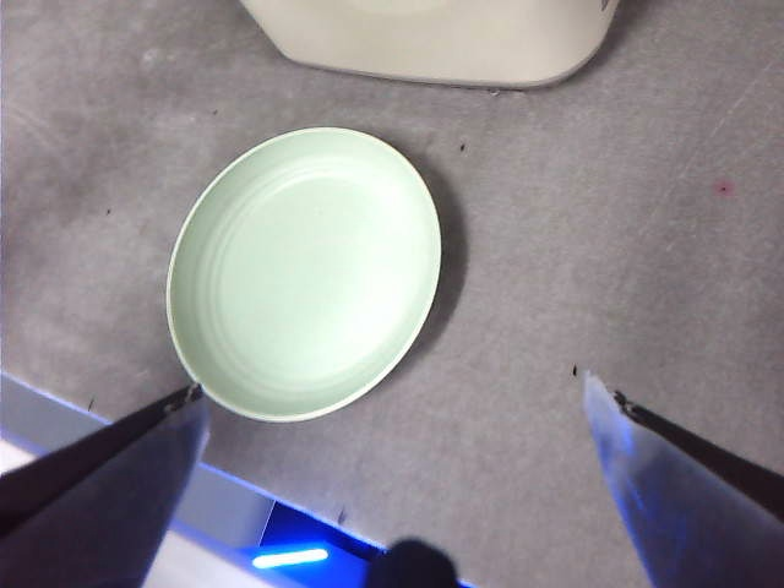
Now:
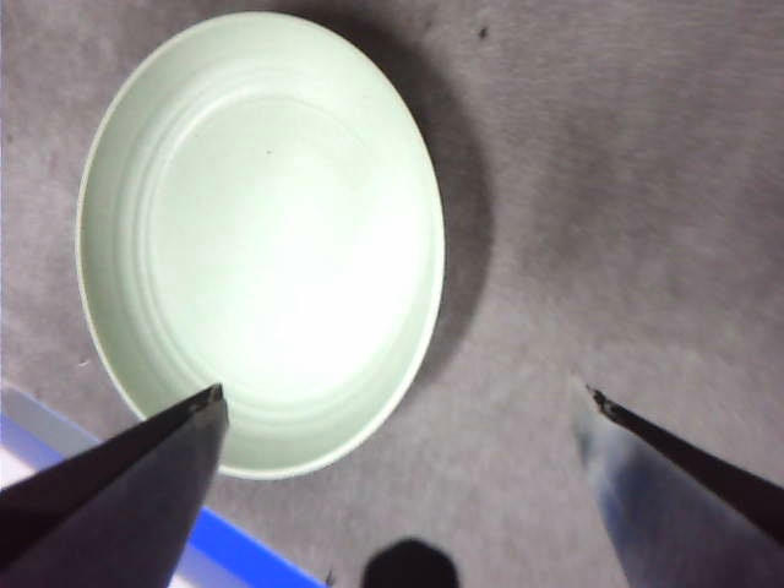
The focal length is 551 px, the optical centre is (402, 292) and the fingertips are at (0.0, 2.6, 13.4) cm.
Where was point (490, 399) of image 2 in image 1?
[466, 360]
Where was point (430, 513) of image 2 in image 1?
[424, 446]
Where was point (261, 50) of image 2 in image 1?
[324, 151]
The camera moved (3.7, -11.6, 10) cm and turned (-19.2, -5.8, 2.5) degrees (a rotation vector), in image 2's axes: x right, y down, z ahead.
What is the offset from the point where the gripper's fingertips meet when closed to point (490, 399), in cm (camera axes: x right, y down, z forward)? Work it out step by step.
Match in image 1: (466, 360)
Lens distortion: small
Without the rotation = (466, 360) rotated by (19.2, 5.8, -2.5) degrees = (524, 168)
Parallax in y = 168 - 399 = -231 px
Pixels from centre = 168 - 292 = -124 px
Depth = (focal length × move down - pixels from centre × move ahead) / parallax = (551 × (-11.6) - (-124) × 10) / (-231) = (-6391.6 - (-1240)) / (-231) = -5151.6 / (-231) = 22.3 cm
Right of the camera = (x - centre x) × depth / focal length = (490 - 402) × 22.3 / 551 = 3.6 cm
Down from the camera = (y - centre y) × depth / focal length = (399 - 292) × 22.3 / 551 = 4.3 cm
From the fingertips = (right, down, depth) - fingertips = (3.6, 4.3, 22.3) - (0.0, 2.6, 13.4) = (3.6, 1.7, 8.9) cm
Between the fingers? no
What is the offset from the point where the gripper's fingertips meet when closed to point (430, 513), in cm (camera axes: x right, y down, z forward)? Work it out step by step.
Match in image 1: (424, 446)
Lens distortion: small
Without the rotation = (424, 446) rotated by (19.2, 5.8, -2.5) degrees = (482, 256)
Parallax in y = 256 - 513 = -257 px
Pixels from centre = 256 - 292 = -36 px
Depth = (focal length × move down - pixels from centre × move ahead) / parallax = (551 × (-11.6) - (-36) × 10) / (-257) = (-6391.6 - (-360)) / (-257) = -6031.6 / (-257) = 23.5 cm
Right of the camera = (x - centre x) × depth / focal length = (430 - 402) × 23.5 / 551 = 1.2 cm
Down from the camera = (y - centre y) × depth / focal length = (513 - 292) × 23.5 / 551 = 9.4 cm
From the fingertips = (right, down, depth) - fingertips = (1.2, 9.4, 23.5) - (0.0, 2.6, 13.4) = (1.2, 6.8, 10.1) cm
Between the fingers? no
